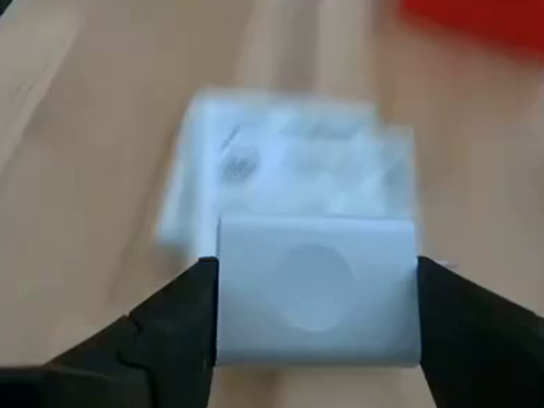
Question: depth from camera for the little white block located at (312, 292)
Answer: It's 3.7 inches away.

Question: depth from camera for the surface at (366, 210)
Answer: It's 8.0 inches away.

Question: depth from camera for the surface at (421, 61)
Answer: It's 12.5 inches away.

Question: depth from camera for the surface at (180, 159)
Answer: It's 7.9 inches away.

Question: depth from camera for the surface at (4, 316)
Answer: It's 7.0 inches away.

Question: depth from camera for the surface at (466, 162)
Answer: It's 10.8 inches away.

